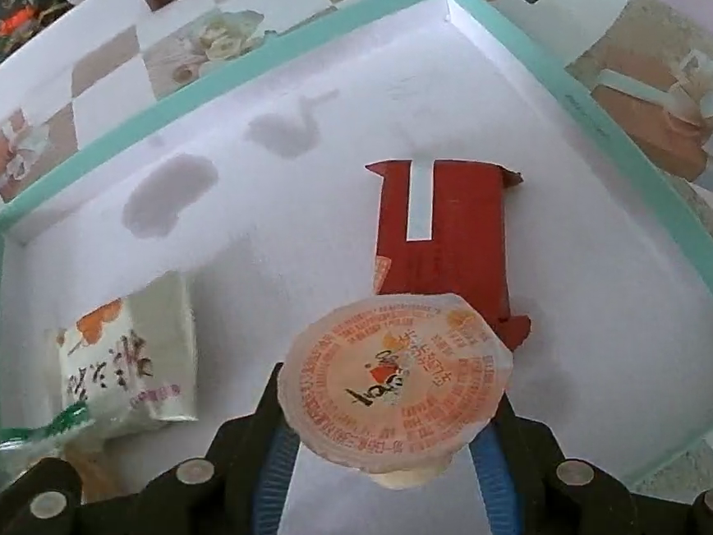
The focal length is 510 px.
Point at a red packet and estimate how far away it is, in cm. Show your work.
Location: (444, 232)
Edges: (376, 258), (505, 251)
Size in the image = √((505 - 376)² + (258 - 251)²) = 129 px
Real size ≈ 4.2 cm
Depth = focal length × real size / size in the image = 510 × 4.2 / 129 = 16.6 cm
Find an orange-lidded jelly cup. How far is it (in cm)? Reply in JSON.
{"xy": [399, 385], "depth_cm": 10.5}
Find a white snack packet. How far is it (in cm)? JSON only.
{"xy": [128, 360], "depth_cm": 17.1}
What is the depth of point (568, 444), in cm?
14.5
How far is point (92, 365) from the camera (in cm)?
17.5
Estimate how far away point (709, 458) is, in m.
0.13
